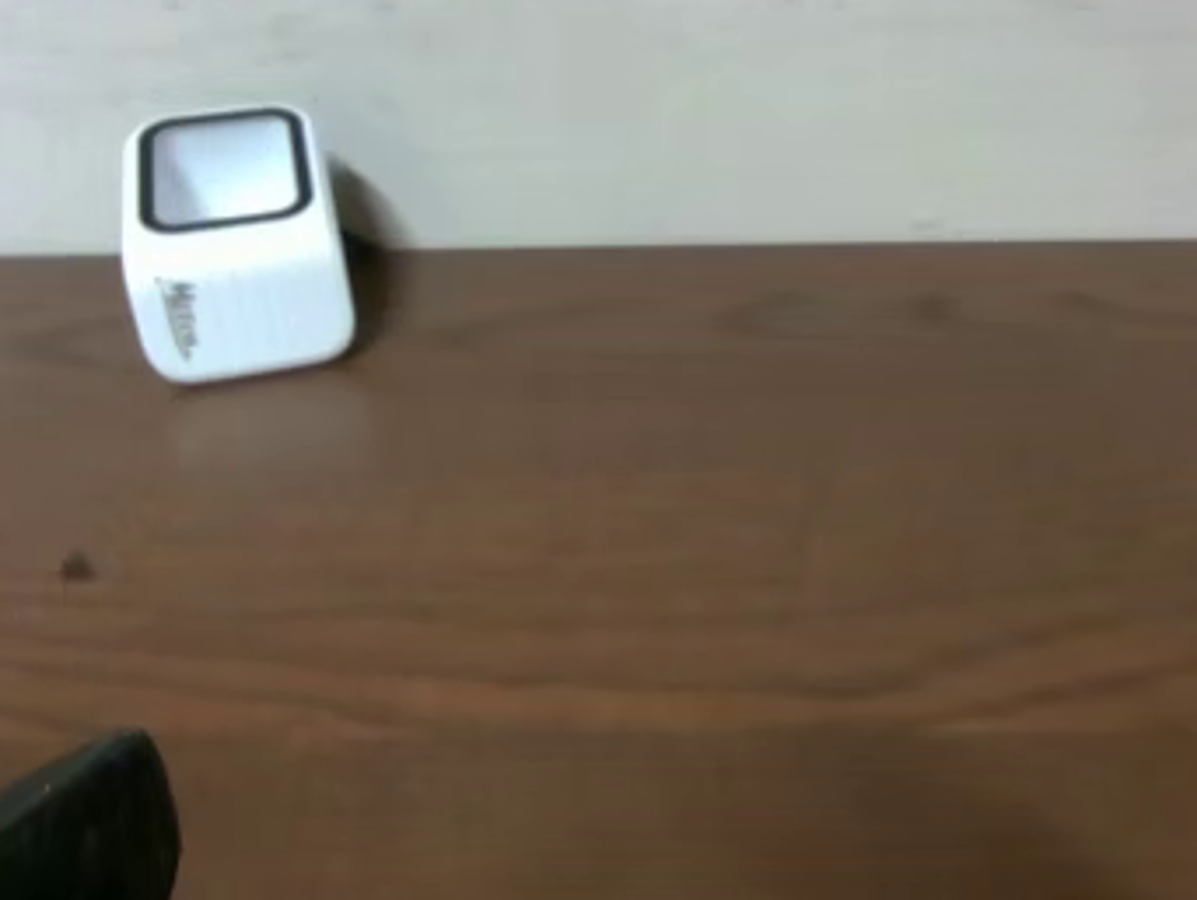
Q: Is the width of the scanner above 1.4 inches? Answer yes or no.
A: Yes
Q: Looking at this photo, what's the depth of the scanner?
A: 18.7 inches
